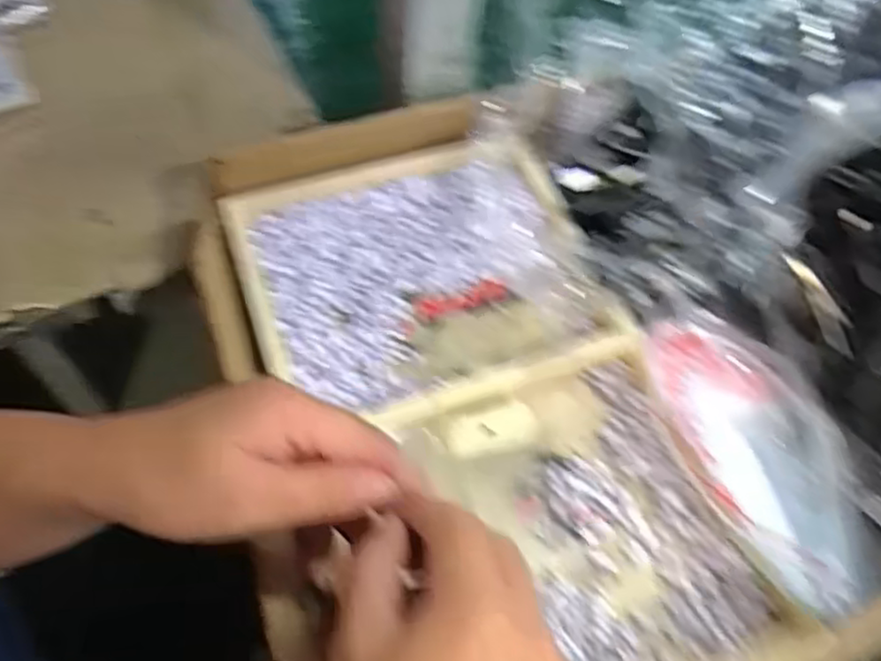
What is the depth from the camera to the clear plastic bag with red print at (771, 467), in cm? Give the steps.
Edges: (669, 319), (853, 610)
True size across the line of sight ≈ 16.8 cm
Size in pixels = √((853 - 669)² + (610 - 319)²) = 344 px
Focal length ≈ 700 px
Depth = focal length · true size / size in pixels = 700 · 16.8 / 344 = 34.2 cm
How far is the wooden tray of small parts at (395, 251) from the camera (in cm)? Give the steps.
Edges: (253, 328), (577, 230)
True size across the line of sight ≈ 19.7 cm
Size in pixels = √((577 - 253)² + (328 - 230)²) = 338 px
Depth = focal length · true size / size in pixels = 700 · 19.7 / 338 = 40.8 cm
